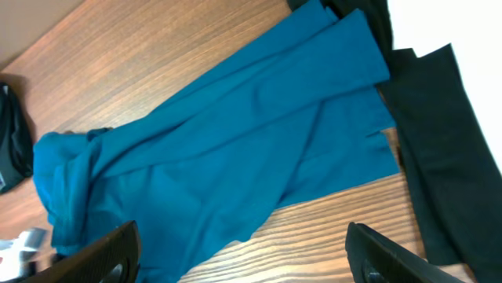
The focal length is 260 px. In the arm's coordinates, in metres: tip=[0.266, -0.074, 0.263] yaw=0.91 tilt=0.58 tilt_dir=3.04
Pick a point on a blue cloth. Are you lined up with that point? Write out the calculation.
Blue cloth: at (263, 138)
Spot straight below the gripper: (313, 176)
Offset right in the image ≈ -0.070 m
Offset up in the image ≈ 0.053 m
Image right, in the arm's axes = (cos(yaw), sin(yaw)) = (cos(0.91), sin(0.91)) = (0.614, 0.790)
Image up, in the arm's axes = (-sin(yaw), cos(yaw)) = (-0.790, 0.614)
Move = offset right × image right + offset up × image up = -0.070 × (0.614, 0.790) + 0.053 × (-0.790, 0.614) = (-0.085, -0.023) m
Goal = tip + move = (0.266, -0.074) + (-0.085, -0.023) = (0.181, -0.097) m
Length of the move = √((-0.085)² + (-0.023)²) = 0.088 m
Lined up (within 0.02 m)? 0.088 ≥ 0.02, so no
